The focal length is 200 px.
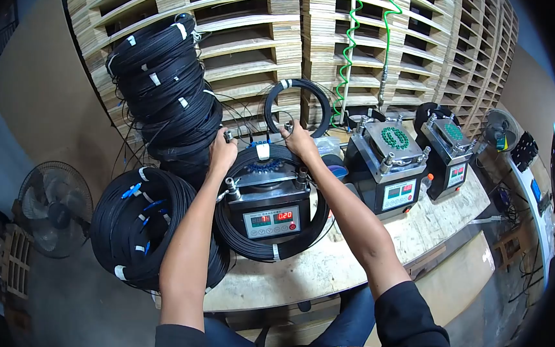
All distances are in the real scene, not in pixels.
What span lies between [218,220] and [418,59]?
4.920 feet

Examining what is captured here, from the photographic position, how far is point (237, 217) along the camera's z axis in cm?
52.3

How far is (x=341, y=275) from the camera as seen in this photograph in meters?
0.569

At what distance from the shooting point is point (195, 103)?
60.3 centimetres

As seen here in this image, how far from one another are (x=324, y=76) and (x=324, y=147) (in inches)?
15.81

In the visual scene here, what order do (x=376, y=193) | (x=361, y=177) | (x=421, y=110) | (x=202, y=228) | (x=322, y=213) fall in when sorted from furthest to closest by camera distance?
(x=421, y=110) > (x=361, y=177) > (x=376, y=193) > (x=322, y=213) > (x=202, y=228)

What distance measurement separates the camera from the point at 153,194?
0.511 meters

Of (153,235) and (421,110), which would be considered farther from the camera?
(421,110)

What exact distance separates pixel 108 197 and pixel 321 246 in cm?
67.8

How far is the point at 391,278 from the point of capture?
24.0 centimetres

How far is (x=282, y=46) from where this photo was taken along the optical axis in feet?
2.410

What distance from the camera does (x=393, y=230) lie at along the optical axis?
0.656 m

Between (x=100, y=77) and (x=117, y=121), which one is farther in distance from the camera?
(x=117, y=121)

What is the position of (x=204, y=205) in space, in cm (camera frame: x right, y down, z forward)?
(-13.5, 6.1, 34.9)

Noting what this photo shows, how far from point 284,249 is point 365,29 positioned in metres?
1.227

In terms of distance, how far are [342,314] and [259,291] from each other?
339 mm

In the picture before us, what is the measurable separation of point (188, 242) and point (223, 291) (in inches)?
14.61

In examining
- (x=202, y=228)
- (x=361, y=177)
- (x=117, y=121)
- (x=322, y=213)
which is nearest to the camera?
(x=202, y=228)

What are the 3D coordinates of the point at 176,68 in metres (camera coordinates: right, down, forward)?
(-0.301, -0.318, 0.480)

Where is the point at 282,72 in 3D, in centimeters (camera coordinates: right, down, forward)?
(3.0, -47.0, 84.0)

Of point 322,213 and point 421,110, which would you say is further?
point 421,110

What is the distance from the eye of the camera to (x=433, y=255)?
1.163 m

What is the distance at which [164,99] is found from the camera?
50.8cm
